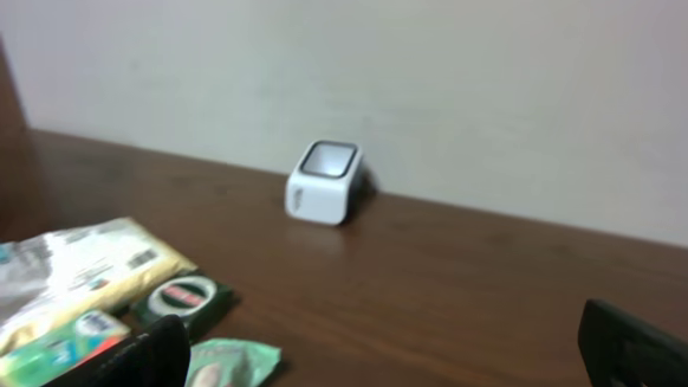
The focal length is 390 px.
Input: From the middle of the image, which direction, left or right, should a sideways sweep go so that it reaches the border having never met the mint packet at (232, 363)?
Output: Right.
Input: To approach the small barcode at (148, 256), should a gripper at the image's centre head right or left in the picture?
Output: Left.
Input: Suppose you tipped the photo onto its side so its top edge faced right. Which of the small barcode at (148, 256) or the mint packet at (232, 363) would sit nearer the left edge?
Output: The mint packet.
